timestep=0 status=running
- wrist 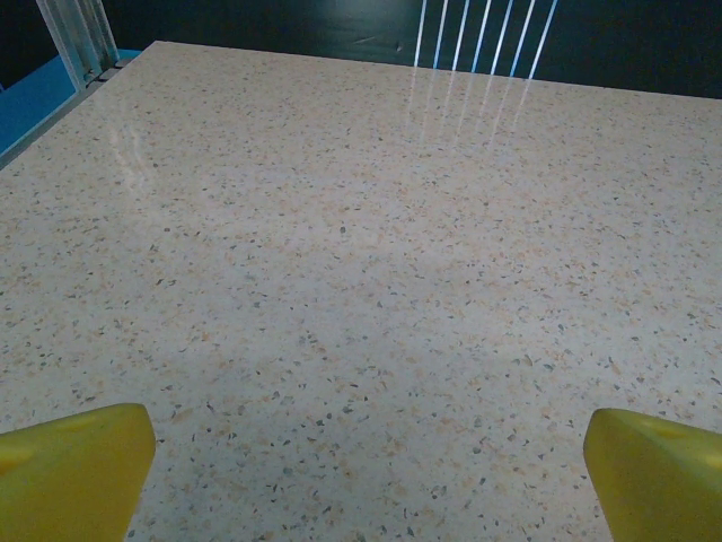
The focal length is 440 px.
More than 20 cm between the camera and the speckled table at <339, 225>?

yep

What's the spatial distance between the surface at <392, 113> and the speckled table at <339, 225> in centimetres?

14.5

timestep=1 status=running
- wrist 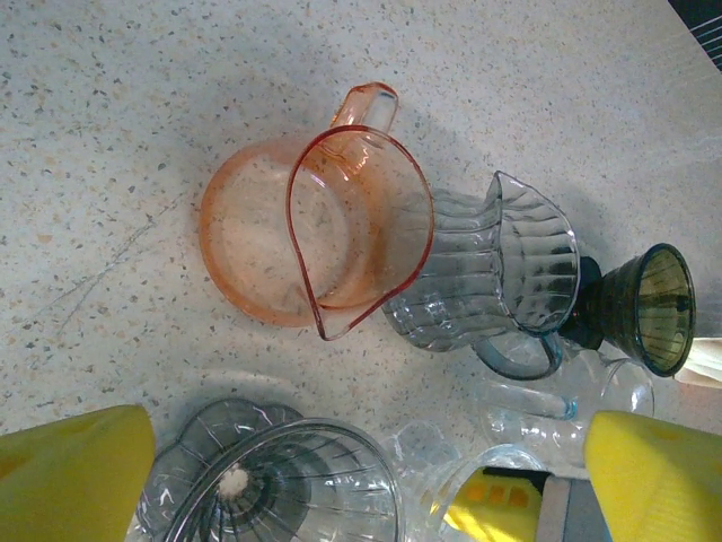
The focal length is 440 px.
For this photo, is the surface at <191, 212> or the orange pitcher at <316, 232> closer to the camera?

surface at <191, 212>

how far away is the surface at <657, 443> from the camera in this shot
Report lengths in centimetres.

7.3

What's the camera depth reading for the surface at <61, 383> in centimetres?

19.6

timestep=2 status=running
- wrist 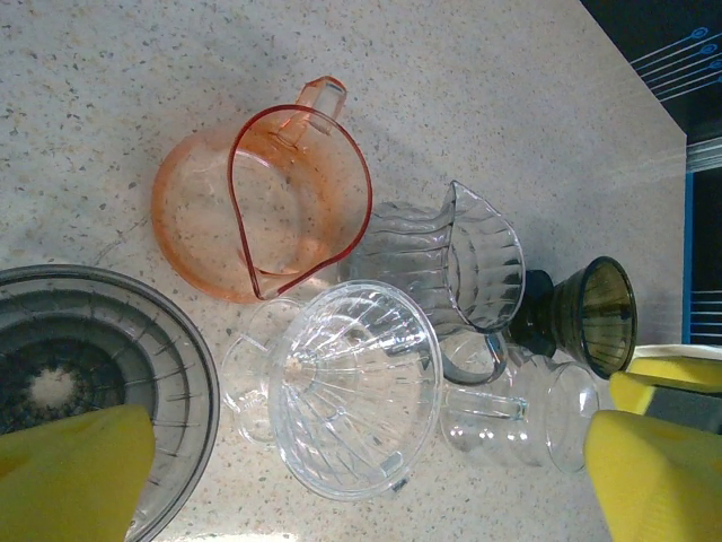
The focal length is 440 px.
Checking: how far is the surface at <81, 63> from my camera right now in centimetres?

22.5

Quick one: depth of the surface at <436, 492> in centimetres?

35.1

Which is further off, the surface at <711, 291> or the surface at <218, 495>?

surface at <711, 291>

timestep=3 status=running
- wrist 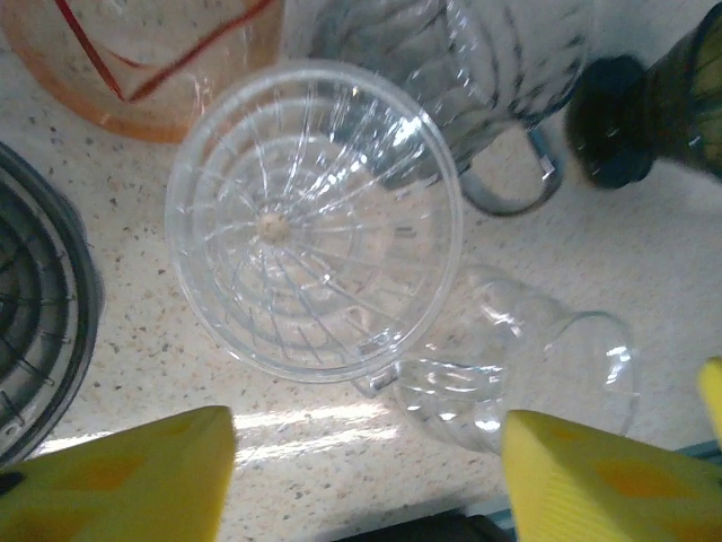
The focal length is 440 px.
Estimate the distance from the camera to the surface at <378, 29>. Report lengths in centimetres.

17.4

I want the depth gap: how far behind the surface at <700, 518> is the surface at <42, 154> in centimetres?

12.0

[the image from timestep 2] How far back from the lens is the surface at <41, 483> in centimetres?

6.3

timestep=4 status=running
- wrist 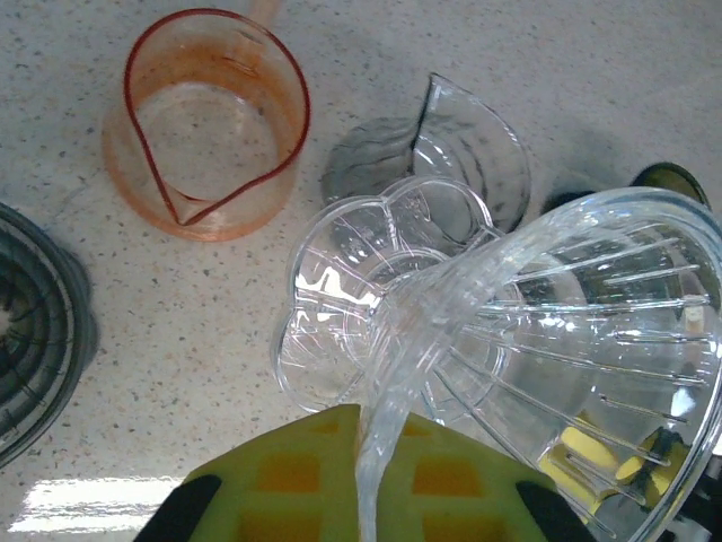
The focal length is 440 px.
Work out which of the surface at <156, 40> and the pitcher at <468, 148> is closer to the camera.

surface at <156, 40>

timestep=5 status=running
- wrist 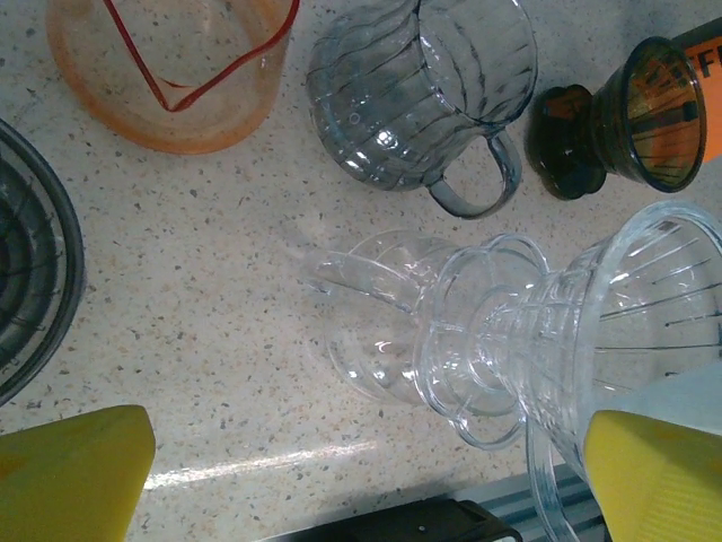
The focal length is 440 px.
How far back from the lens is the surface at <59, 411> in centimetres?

20.1

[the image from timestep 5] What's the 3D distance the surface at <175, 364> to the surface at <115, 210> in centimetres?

8.2

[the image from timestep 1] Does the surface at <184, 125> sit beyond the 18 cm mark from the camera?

yep

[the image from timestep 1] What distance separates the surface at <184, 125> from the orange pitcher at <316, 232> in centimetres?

9.2

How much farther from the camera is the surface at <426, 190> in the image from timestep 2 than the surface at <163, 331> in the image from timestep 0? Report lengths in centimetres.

17.0

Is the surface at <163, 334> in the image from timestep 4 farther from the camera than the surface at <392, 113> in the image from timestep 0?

nope

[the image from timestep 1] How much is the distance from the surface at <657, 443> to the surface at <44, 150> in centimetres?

24.2

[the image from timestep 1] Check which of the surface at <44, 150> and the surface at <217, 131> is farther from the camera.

surface at <217, 131>

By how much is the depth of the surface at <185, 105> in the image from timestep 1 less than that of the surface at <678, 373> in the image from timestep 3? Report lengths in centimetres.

16.6

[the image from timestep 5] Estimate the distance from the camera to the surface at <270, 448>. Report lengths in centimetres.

24.9

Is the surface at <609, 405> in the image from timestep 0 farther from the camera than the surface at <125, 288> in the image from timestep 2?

yep

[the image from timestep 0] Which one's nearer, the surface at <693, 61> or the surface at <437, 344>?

surface at <437, 344>

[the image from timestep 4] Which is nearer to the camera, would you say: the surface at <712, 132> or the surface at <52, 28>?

surface at <52, 28>

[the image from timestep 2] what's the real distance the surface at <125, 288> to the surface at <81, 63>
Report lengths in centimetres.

14.5

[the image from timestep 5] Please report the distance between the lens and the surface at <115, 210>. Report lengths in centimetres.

21.3

